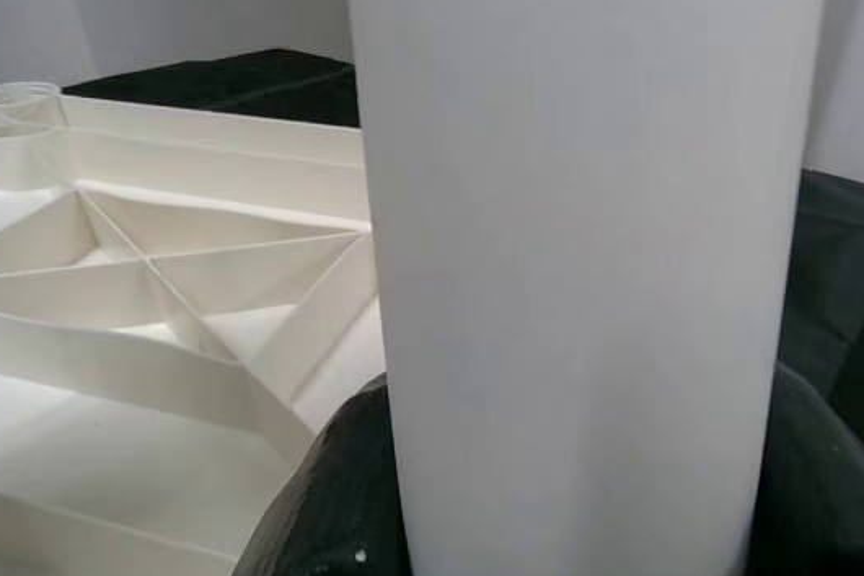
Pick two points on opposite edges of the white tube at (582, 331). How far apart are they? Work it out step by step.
True span ≈ 3.5 cm
Opposite edges: (385, 331), (776, 331)
Span in the image = 776 − 385 = 391 px
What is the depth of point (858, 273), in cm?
41.6
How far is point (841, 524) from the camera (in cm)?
5.5
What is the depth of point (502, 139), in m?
0.05
